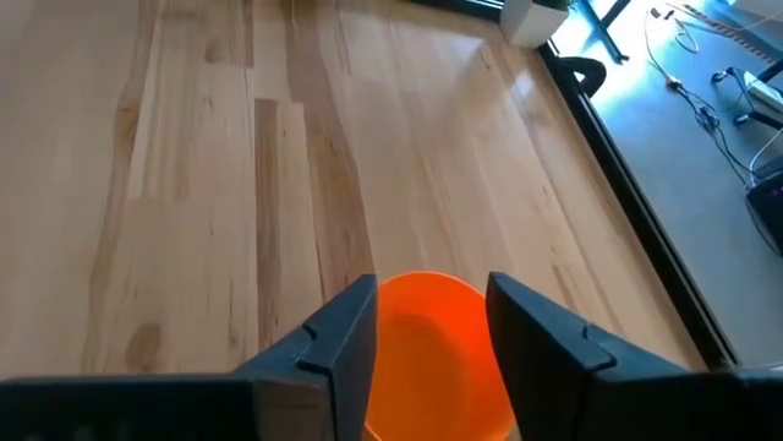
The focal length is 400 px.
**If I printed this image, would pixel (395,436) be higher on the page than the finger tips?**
No.

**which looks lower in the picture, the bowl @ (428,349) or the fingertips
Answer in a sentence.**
The bowl @ (428,349) is lower in the picture.

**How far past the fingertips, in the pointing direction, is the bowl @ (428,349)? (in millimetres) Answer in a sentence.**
Along the gripper's pointing direction, the bowl @ (428,349) lies ahead of the fingertips by 142 millimetres.

